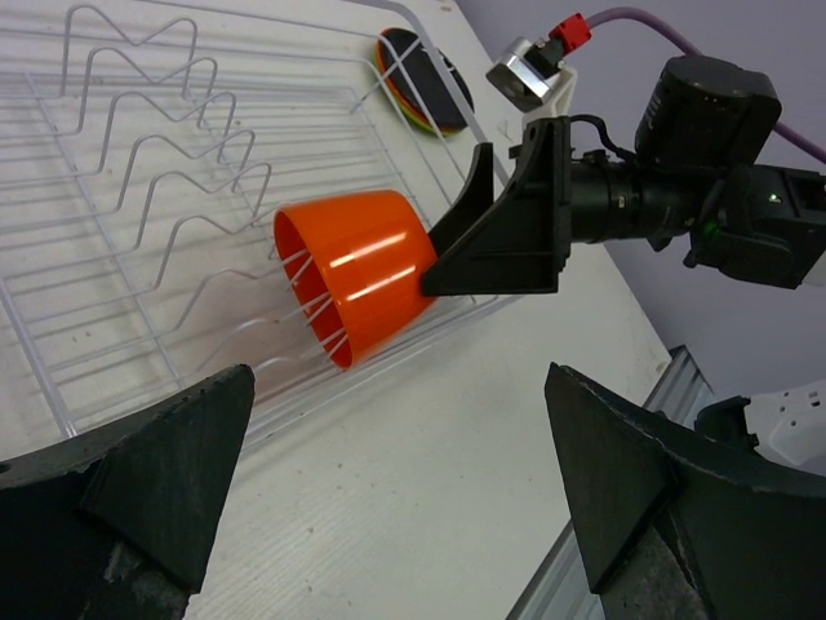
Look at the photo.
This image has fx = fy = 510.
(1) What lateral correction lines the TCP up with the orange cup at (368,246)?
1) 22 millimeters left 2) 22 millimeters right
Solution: 1) 22 millimeters left
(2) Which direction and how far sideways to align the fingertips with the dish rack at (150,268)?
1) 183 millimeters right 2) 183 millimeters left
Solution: 2) 183 millimeters left
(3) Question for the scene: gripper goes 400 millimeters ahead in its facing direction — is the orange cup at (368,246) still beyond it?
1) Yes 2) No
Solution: 2) No
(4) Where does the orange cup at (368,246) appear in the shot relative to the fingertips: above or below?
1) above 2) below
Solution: 1) above
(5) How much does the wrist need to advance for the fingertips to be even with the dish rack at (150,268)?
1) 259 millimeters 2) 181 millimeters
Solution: 2) 181 millimeters
